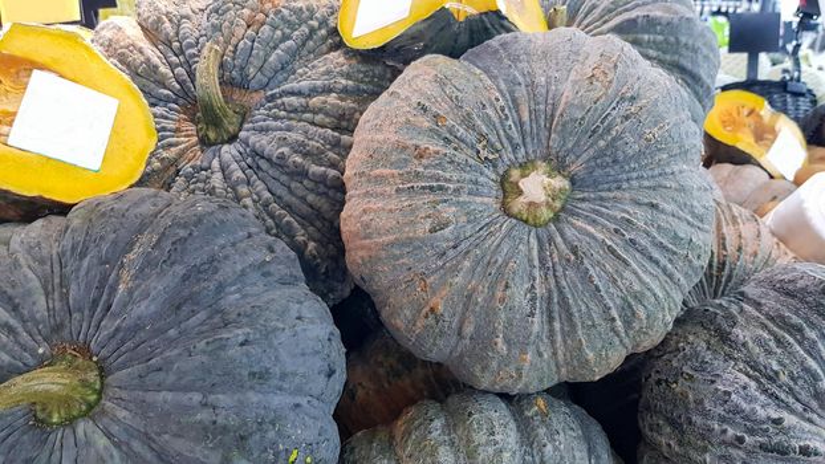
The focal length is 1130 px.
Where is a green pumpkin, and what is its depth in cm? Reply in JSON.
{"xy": [529, 208], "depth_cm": 75.9}
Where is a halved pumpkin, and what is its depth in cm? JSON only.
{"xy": [747, 131], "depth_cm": 147.2}
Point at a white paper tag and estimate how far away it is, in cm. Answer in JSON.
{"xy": [64, 121], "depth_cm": 79.7}
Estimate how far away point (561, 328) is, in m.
0.753
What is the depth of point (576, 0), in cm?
95.3
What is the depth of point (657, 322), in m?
0.765
